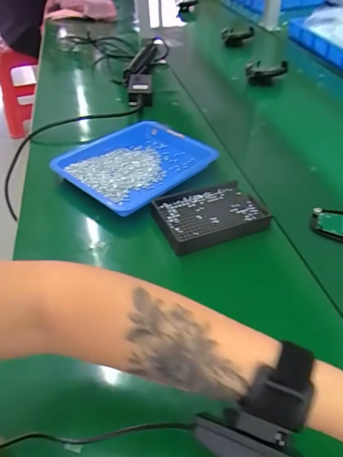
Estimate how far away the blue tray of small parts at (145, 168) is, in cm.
56.7
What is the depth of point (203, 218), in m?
0.464
